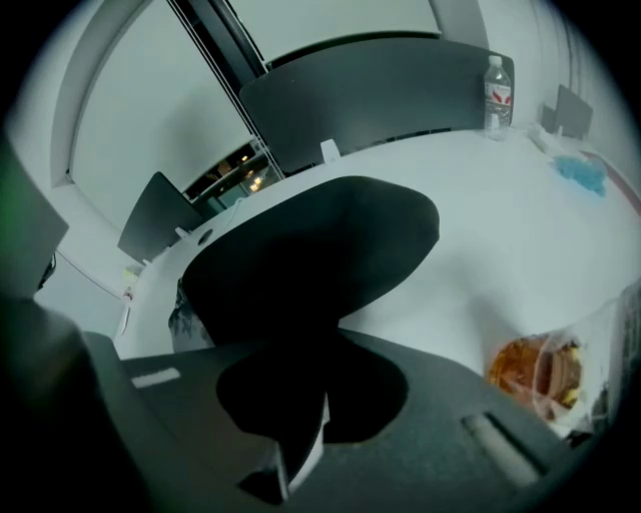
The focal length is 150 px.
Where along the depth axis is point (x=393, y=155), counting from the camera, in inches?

10.0

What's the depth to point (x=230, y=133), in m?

0.393

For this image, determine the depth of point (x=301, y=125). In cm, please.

27.0

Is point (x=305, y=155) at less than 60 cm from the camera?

yep

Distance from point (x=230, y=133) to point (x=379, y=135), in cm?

47.5

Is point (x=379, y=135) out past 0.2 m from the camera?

yep

